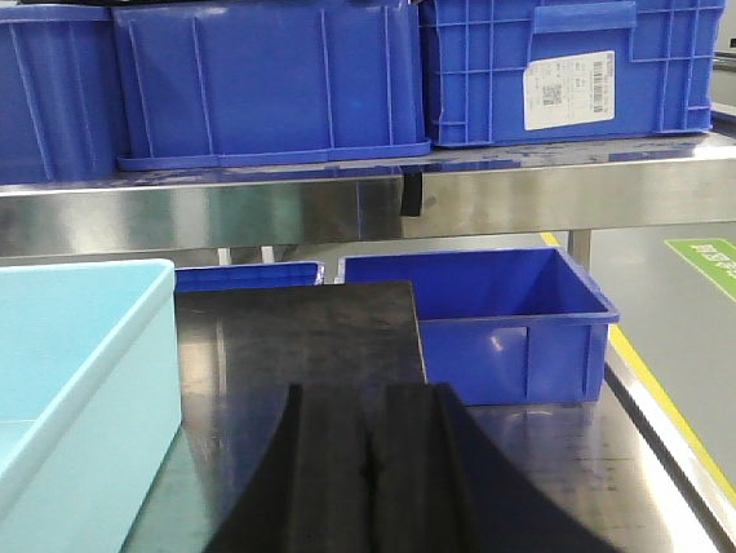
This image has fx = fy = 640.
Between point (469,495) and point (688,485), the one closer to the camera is point (469,495).
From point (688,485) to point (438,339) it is 17 in.
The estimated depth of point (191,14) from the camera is 27 in.
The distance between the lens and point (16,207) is 22 in.
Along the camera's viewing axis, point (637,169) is 22 in out.
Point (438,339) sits 45 in from the camera.
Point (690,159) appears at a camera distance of 22 in.
